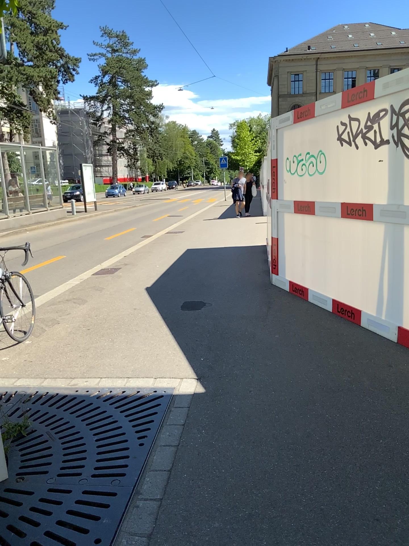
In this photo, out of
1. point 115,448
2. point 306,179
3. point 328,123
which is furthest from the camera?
point 306,179

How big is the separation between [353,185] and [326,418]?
2.30m

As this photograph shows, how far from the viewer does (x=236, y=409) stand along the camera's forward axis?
284cm

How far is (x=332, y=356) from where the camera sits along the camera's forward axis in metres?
3.56

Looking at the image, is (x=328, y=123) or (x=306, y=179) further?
(x=306, y=179)

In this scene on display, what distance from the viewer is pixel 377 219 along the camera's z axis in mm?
3863

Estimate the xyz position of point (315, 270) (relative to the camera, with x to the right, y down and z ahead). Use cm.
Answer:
(121, -1, 500)

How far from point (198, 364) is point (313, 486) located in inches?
63.9

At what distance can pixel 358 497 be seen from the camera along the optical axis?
2006mm

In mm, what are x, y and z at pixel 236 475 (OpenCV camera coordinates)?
(151, 988, 2201)

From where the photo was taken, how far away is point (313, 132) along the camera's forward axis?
469 centimetres

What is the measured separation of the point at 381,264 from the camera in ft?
12.8

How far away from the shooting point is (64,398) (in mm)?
3148

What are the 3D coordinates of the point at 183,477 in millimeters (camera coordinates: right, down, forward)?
(-108, 1006, 2217)

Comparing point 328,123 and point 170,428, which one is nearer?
point 170,428

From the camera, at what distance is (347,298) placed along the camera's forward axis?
4480mm

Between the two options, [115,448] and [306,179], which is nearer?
[115,448]

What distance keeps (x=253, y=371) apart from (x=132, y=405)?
93 cm

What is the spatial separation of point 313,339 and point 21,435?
8.02 ft

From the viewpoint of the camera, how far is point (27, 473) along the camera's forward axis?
235 centimetres

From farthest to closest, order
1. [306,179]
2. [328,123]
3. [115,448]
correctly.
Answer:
1. [306,179]
2. [328,123]
3. [115,448]

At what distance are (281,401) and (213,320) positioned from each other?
1.87 m

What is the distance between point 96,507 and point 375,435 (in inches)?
58.5
